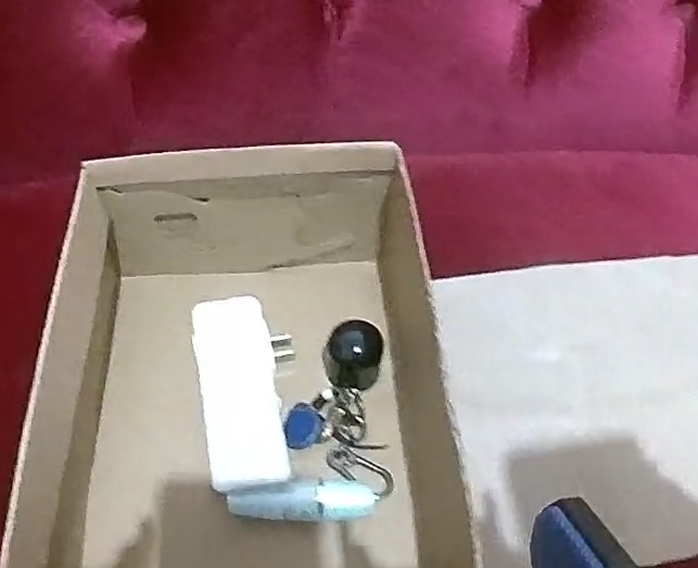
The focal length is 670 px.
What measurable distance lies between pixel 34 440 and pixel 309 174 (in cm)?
24.7

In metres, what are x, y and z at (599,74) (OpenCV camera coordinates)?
(0.246, -0.199, 0.590)

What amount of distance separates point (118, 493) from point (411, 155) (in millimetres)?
402

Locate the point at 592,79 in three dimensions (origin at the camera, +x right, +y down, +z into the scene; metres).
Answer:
(0.238, -0.194, 0.593)

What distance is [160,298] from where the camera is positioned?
1.621 feet

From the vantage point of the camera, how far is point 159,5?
1.719ft

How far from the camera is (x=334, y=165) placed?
0.441 meters

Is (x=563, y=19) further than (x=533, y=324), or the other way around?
(x=563, y=19)

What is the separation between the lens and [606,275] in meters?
0.508

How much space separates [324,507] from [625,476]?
0.206 metres

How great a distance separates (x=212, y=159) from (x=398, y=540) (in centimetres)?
26.9

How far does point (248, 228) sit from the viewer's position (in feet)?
1.577

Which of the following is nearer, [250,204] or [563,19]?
[250,204]

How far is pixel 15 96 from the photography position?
0.549 metres

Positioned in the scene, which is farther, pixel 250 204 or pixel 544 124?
pixel 544 124

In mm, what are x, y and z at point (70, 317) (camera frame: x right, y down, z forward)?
(-161, 19, 364)

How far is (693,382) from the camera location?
45.7 cm

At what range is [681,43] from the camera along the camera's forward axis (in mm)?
584

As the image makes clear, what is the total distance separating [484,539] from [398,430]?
91 mm

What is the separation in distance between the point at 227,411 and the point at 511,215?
30.9 centimetres

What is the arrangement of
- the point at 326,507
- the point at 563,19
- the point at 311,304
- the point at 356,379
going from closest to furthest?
the point at 326,507 → the point at 356,379 → the point at 311,304 → the point at 563,19

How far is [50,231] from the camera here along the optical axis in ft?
1.805

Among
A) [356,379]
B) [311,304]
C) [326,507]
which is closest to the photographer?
[326,507]
